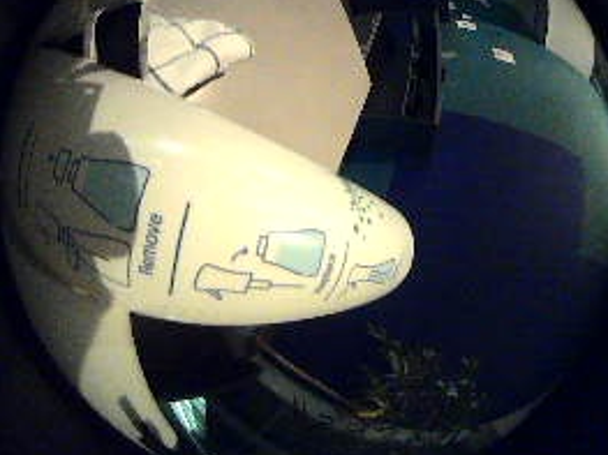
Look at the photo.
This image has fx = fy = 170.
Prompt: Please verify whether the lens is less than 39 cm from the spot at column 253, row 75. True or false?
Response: True

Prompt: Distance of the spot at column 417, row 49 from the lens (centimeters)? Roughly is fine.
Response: 72 cm

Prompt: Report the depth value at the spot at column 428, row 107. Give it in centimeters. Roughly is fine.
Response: 80 cm

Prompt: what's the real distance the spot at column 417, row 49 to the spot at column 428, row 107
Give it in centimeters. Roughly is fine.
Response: 62 cm

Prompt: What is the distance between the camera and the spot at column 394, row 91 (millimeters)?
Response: 838 mm

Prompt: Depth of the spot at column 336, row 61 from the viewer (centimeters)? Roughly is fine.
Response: 32 cm

